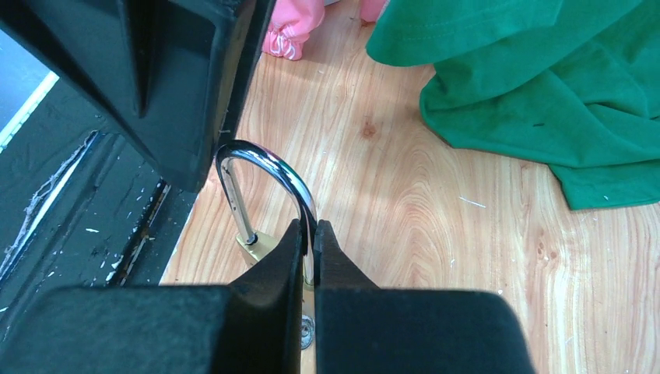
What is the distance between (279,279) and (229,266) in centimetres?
16.5

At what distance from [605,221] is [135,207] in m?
0.378

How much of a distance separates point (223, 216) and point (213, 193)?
21 mm

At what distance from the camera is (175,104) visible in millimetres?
100

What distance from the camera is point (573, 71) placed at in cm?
29.9

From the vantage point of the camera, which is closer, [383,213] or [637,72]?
[383,213]

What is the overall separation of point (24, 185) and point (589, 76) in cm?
46.6

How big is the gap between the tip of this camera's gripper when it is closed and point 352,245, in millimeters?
106

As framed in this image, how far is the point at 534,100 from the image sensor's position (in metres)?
0.299

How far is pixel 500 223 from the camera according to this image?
0.269 m

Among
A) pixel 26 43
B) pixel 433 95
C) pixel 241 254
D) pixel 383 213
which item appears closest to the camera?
pixel 26 43

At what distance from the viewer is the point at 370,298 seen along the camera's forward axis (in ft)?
0.108

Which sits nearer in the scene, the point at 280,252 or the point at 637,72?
the point at 280,252

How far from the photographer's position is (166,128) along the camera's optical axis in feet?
0.351

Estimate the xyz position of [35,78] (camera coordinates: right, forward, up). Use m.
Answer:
(-0.242, 0.276, 0.089)

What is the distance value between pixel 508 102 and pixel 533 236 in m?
0.124

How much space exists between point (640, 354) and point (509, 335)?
1.023 ft

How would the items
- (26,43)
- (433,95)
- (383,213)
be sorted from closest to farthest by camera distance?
(26,43) → (383,213) → (433,95)

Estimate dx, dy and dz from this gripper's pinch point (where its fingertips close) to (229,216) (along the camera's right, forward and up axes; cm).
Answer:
(-6.7, 10.0, -0.4)

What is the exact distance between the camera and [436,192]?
27.5cm

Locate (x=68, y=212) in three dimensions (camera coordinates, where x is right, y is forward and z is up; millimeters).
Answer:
(-184, 236, -19)

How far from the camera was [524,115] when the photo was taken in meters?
0.304

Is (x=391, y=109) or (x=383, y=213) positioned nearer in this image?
(x=383, y=213)

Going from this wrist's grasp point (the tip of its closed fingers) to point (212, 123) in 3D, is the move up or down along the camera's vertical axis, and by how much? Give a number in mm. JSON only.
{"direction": "up", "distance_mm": 38}

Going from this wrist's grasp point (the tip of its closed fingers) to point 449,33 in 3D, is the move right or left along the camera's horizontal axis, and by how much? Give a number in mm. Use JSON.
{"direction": "right", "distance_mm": 69}

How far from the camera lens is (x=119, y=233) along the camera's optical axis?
235 millimetres

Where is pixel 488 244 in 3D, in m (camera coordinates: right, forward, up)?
(0.126, 0.261, -0.046)
